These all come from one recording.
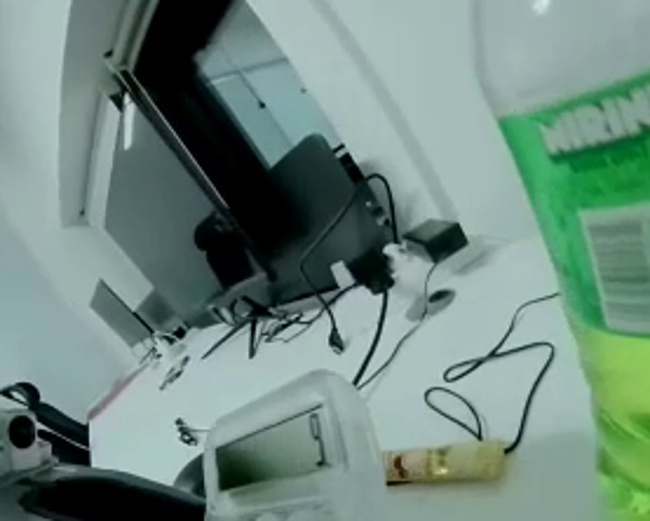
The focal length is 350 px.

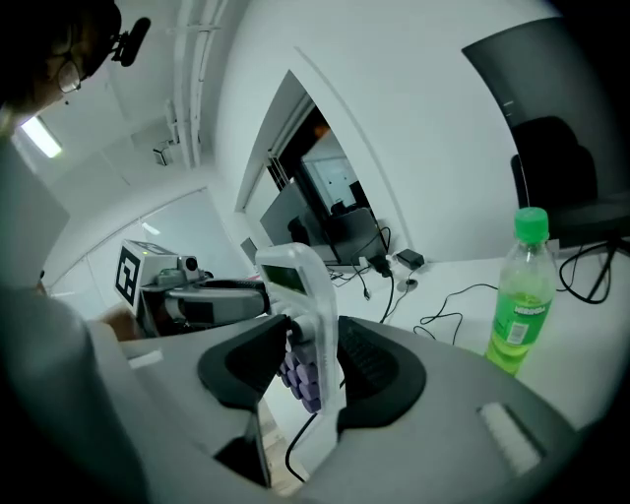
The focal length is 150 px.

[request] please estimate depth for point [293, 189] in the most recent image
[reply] 523 mm.
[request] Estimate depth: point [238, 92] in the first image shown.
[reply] 1022 mm.
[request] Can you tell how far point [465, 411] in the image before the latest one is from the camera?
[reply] 233 mm.
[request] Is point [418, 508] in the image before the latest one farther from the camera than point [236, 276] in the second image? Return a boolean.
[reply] False
